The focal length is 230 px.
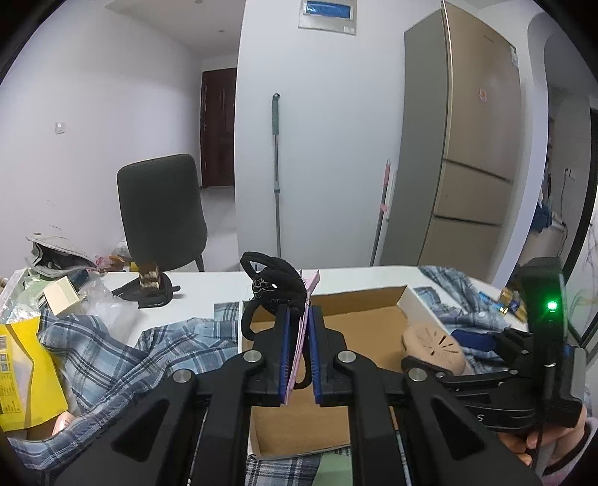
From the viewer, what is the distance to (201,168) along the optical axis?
3.649m

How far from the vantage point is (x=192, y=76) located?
2.547 metres

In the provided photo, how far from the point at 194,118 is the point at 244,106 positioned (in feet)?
9.224

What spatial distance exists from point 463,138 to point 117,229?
101.22 inches

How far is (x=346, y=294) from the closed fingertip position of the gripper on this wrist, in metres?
0.181

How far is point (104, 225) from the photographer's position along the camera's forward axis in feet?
4.699

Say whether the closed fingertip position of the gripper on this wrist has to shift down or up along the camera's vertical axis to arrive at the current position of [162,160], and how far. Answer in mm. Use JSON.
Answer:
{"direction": "up", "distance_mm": 392}

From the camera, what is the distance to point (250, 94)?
1.018 m

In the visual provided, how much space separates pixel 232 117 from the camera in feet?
10.622

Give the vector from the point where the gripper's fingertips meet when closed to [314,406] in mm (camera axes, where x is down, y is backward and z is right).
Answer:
(122, -64, 16)

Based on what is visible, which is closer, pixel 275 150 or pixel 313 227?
pixel 275 150

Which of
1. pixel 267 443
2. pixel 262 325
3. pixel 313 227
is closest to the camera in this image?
pixel 267 443

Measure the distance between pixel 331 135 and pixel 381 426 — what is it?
131.5cm

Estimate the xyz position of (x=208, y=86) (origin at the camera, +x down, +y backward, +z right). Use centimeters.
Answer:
(-282.5, -294.7, -154.7)

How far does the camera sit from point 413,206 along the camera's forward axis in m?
1.064

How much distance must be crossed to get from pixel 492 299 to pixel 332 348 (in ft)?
1.518

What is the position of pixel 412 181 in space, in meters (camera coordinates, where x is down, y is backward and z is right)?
(-0.371, -1.062, 0.594)

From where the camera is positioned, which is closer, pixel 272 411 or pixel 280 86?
pixel 272 411

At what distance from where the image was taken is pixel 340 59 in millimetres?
923

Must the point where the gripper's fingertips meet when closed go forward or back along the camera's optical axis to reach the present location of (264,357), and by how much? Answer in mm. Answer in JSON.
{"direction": "back", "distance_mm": 55}

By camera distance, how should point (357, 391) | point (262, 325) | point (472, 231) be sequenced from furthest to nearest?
point (472, 231) → point (262, 325) → point (357, 391)

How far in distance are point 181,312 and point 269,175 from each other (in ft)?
3.542

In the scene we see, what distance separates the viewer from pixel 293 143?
3.836 ft

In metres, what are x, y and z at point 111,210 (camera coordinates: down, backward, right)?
(-0.377, -1.530, -1.678)

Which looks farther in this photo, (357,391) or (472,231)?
(472,231)

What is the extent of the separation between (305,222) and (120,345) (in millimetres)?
1267

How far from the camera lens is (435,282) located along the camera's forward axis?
1.338ft
